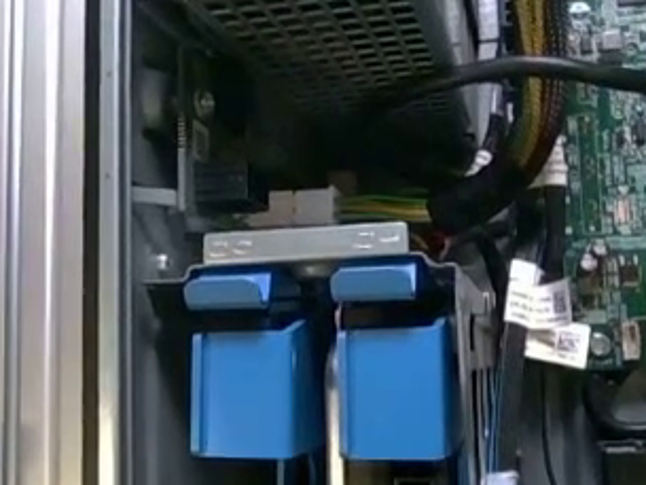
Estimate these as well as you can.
| the disk @ (397,382) camera distance | 16.8 cm |
| the point at (331,132) depth from viewpoint | 27.5 cm |
| viewer distance to the point at (24,73) | 39.0 cm |
| nearer the camera, the point at (382,240) or the point at (539,151) | The point at (382,240) |
| distance the disk @ (397,382) to the point at (382,240) | 2.9 cm |
| camera range to the point at (79,140) | 37.8 cm |
| direct distance the point at (312,202)–the point at (24,73) | 21.8 cm |
| which nearer the point at (312,202) or the point at (342,297) | The point at (342,297) |
